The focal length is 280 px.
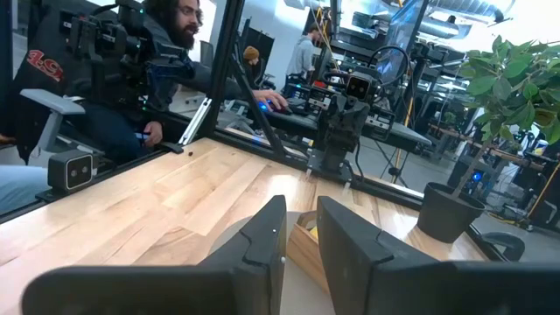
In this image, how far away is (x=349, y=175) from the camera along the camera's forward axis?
0.770 metres

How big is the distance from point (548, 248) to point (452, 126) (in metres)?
2.229

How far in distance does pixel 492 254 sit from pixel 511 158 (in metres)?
4.609

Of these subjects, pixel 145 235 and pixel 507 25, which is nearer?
pixel 145 235

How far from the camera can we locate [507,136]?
544 mm

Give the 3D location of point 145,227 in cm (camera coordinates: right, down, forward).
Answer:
(-17.4, 9.0, 37.4)

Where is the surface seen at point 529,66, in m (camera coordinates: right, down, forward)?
(0.427, -0.158, 0.476)

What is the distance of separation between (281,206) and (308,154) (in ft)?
2.465

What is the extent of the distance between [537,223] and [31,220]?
4.960m

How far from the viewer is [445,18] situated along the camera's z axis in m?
4.121

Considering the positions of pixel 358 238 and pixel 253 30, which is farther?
pixel 253 30

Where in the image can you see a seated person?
(206, 80)

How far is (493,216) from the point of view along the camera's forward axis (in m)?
3.679

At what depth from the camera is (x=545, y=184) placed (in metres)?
3.568

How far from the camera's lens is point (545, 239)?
3.443 meters

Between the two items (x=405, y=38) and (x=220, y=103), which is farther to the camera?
(x=405, y=38)

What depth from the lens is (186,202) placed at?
46.0cm

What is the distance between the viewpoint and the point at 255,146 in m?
0.792
